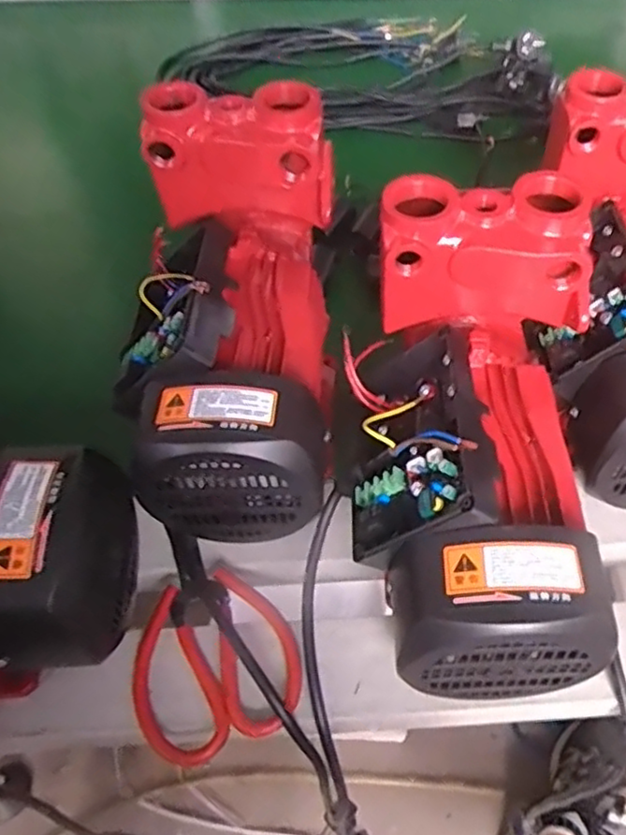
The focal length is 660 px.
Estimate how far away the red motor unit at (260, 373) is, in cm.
44.0
